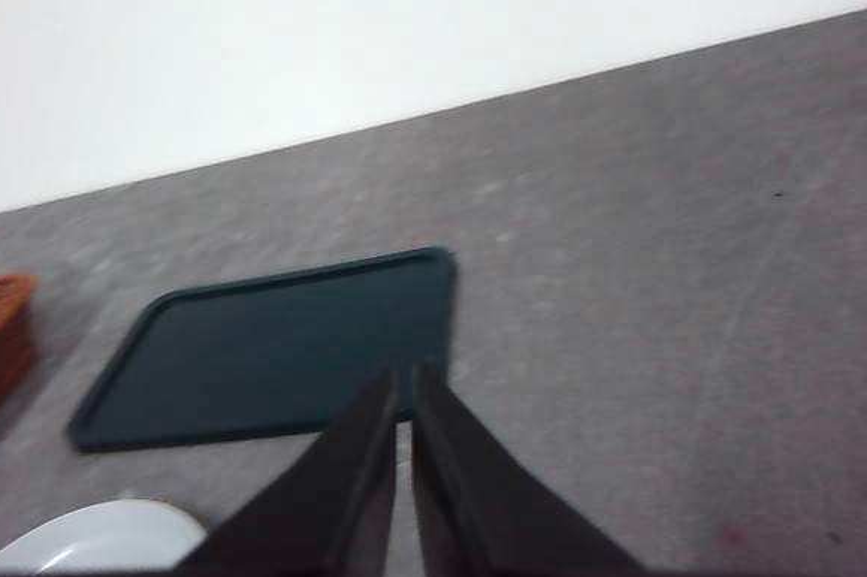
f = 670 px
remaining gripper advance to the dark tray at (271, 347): 311 mm
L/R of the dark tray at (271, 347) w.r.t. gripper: left
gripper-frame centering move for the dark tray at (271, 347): left 92 mm and down 182 mm
